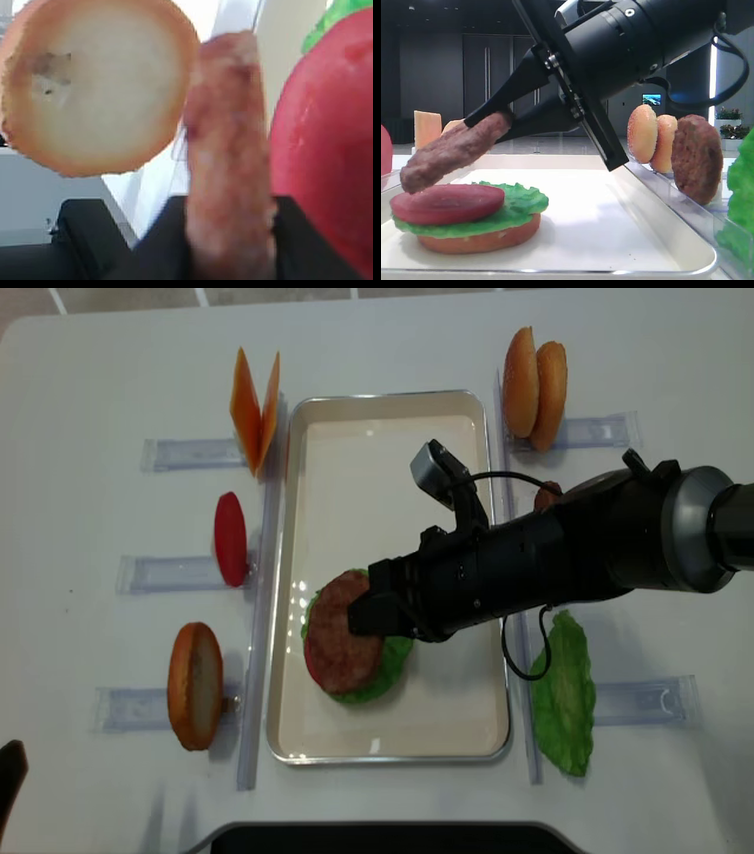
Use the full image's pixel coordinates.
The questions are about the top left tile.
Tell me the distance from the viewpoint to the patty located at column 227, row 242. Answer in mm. 91 mm
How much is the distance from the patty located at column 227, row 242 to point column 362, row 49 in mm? 91 mm
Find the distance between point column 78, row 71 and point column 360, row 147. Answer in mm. 141 mm
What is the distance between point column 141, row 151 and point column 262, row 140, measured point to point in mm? 197 mm
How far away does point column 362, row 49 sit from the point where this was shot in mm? 161 mm
